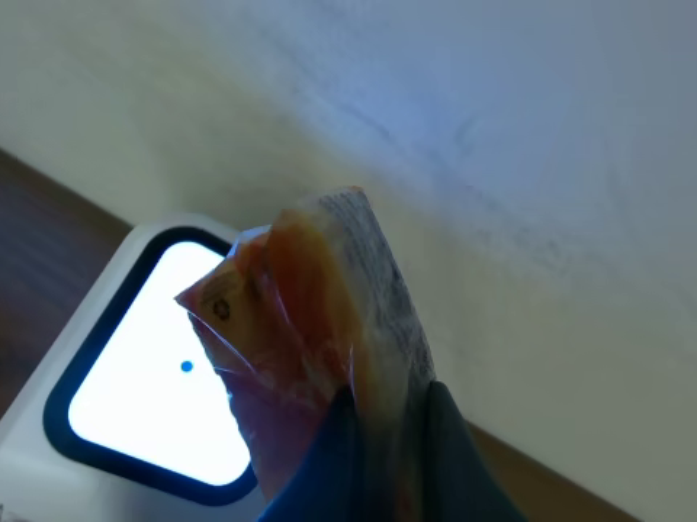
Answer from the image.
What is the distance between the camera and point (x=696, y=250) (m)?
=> ~0.193 m.
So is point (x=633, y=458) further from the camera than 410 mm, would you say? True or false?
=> False.
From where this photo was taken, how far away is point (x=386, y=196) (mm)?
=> ~211 mm.
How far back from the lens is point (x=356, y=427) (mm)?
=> ~79 mm.
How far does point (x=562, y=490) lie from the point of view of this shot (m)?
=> ~0.334 m.
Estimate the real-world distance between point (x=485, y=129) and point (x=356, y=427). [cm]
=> ~13.8 cm.
